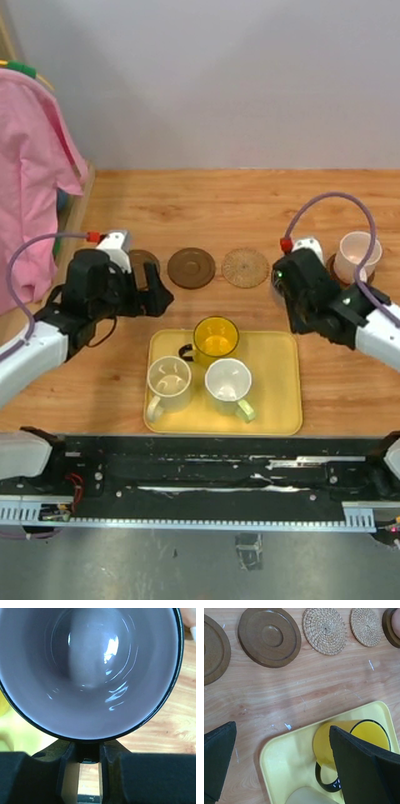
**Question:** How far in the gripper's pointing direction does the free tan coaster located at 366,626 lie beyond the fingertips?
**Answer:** about 29.9 centimeters

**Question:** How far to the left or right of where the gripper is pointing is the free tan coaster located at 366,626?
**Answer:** right by 18.6 centimeters

